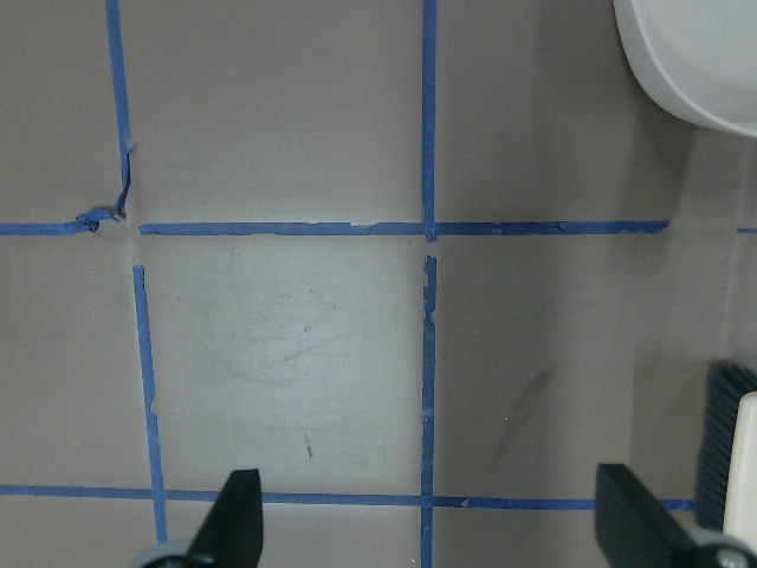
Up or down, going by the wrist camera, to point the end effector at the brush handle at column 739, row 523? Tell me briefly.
In the picture, down.
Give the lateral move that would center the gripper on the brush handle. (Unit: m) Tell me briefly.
Maybe 0.257 m right.
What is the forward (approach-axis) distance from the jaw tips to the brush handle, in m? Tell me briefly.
About 0.239 m.
